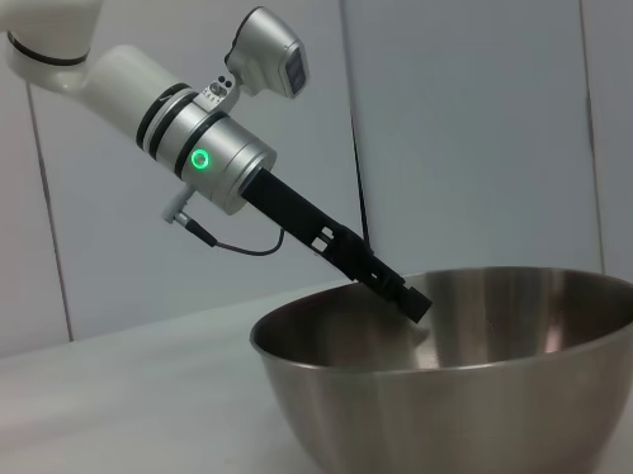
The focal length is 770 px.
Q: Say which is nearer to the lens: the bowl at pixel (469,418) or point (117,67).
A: The bowl at pixel (469,418).
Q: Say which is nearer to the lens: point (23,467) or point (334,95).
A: Point (23,467).
